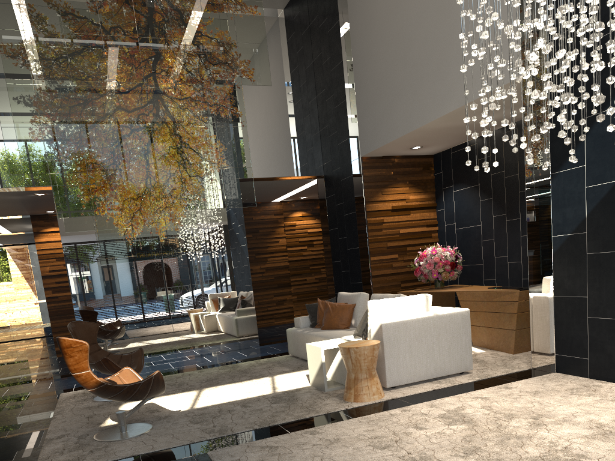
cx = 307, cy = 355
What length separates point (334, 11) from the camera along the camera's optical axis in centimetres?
782

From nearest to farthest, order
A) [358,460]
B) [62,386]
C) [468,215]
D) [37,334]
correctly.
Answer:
[358,460]
[62,386]
[468,215]
[37,334]

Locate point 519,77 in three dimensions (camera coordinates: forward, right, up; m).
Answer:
(3.04, 1.24, 1.63)

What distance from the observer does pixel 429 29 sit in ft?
19.4

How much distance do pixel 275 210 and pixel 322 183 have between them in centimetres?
282

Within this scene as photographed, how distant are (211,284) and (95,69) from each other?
131 inches

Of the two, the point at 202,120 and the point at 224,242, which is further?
the point at 224,242

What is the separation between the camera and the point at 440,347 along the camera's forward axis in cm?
514

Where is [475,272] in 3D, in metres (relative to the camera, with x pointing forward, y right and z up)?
(7.75, 2.51, 1.24)

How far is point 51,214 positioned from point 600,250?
9.61 m

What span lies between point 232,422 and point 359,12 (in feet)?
20.2

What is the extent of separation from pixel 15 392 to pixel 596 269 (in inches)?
278

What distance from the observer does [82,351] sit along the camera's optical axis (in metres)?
4.08

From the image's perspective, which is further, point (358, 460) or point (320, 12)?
point (320, 12)

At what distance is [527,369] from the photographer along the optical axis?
528 centimetres

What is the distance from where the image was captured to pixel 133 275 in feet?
26.4

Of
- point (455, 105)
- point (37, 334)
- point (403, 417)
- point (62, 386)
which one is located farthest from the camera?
point (37, 334)

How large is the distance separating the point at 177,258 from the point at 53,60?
3003 millimetres

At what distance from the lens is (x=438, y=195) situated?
27.1ft

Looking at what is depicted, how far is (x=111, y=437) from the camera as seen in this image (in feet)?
14.4

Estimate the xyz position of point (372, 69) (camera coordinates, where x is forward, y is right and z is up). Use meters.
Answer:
(7.11, 0.89, 3.92)

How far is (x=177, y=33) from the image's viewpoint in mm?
7039
